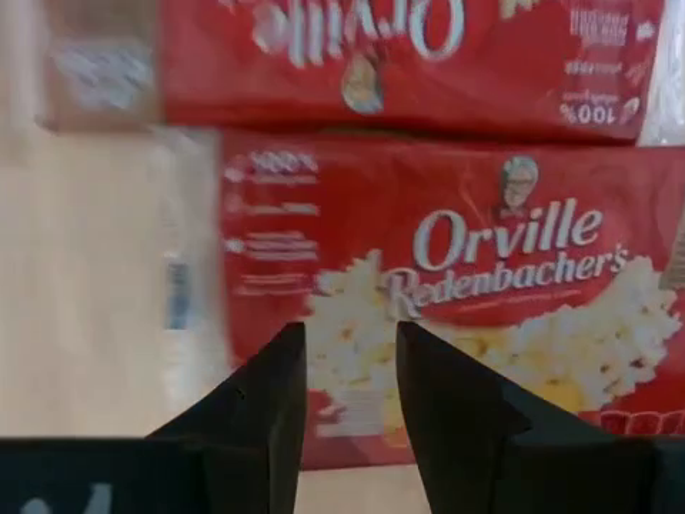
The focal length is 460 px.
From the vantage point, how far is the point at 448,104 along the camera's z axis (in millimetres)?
121

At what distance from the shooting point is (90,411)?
0.439ft

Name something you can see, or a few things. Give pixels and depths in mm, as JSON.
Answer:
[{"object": "bag", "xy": [503, 271], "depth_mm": 130}]

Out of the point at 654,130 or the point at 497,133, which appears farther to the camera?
the point at 654,130

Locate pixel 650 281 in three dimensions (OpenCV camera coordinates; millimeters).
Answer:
(87, 7, 138)

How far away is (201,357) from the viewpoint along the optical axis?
0.14 meters

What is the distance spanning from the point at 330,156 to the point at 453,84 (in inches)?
1.43

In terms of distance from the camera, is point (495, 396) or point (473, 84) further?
point (473, 84)

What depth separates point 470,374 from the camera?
79mm

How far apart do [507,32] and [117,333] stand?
13.4 cm

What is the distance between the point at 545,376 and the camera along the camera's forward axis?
140 mm

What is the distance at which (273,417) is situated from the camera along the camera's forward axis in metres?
0.06

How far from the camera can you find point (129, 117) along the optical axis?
0.11 meters

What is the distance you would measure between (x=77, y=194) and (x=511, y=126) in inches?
4.63

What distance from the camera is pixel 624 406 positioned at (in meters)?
0.15

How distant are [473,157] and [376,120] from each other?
0.03 metres

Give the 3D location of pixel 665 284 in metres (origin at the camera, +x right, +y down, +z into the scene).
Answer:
(0.093, 0.008, 0.139)

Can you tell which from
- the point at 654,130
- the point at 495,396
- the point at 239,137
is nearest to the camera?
the point at 495,396
